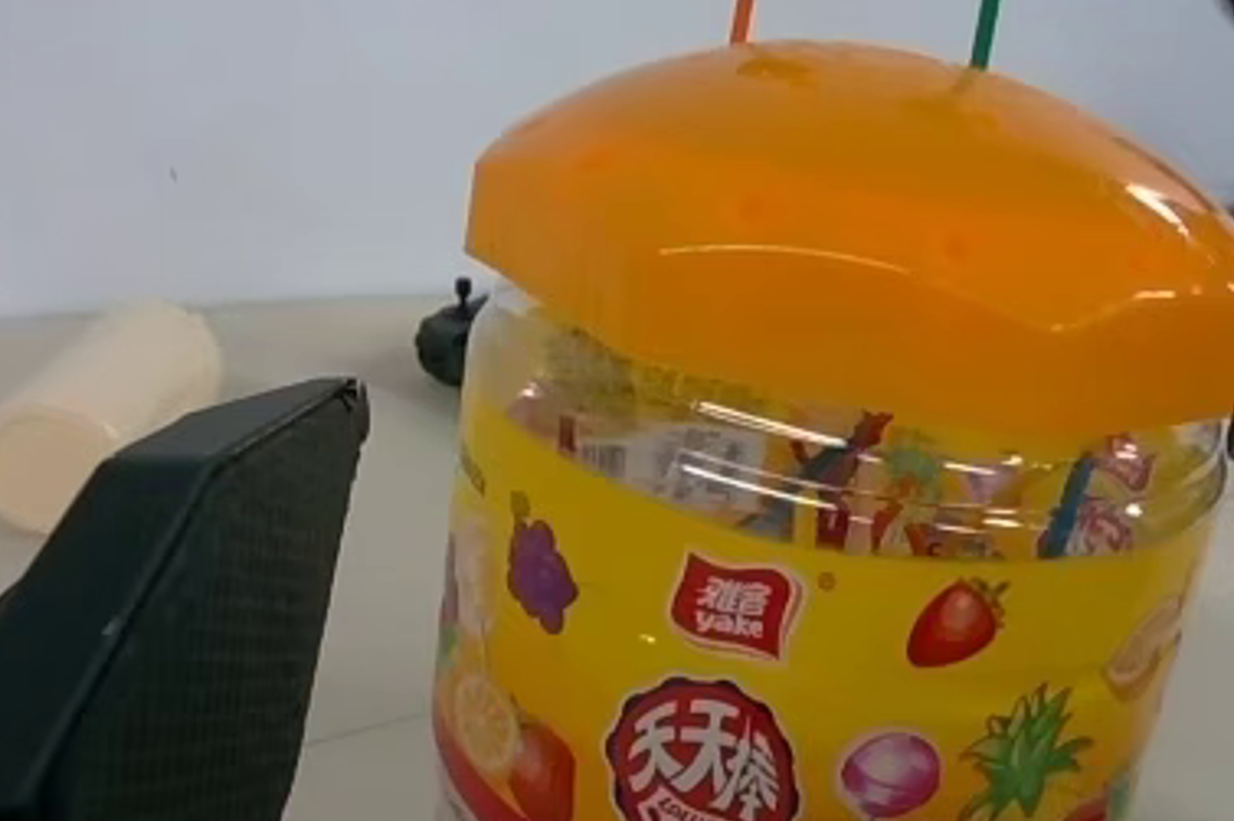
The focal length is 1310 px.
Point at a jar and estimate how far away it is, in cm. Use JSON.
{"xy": [859, 371], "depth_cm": 16.1}
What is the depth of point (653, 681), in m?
0.176
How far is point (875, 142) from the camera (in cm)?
17.4
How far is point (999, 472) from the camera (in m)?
0.165
